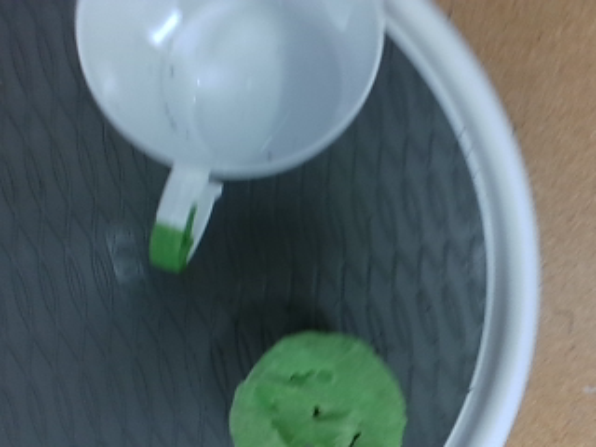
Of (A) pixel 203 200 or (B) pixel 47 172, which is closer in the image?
(A) pixel 203 200

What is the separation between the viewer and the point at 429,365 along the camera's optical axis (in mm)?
217

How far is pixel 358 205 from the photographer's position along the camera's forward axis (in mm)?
219

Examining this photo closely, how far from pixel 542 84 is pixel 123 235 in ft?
1.040

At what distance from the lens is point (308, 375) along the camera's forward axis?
0.181 metres

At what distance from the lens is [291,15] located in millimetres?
200

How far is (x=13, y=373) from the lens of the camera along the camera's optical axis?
211mm

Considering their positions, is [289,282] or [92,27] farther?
[289,282]

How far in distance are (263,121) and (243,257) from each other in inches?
2.05

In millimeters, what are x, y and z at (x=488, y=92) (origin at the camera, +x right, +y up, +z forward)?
(67, 48, 210)

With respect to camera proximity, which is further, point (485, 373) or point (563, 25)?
point (563, 25)

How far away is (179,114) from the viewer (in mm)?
203

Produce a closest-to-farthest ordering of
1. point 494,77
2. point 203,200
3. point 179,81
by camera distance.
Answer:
point 203,200 < point 179,81 < point 494,77

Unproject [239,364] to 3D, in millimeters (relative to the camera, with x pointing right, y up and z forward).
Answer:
(-26, -53, 216)

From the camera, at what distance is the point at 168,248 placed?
0.147 m

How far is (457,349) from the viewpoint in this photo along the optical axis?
218 mm

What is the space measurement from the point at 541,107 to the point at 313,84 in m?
0.262

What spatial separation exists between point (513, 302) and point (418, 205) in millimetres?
50

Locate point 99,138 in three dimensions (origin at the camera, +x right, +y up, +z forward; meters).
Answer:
(-0.078, 0.031, 0.214)

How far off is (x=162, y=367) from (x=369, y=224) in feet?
0.312

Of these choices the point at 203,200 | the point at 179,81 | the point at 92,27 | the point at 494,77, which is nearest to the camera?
the point at 92,27

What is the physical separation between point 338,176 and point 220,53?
0.062m

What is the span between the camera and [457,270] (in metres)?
0.219
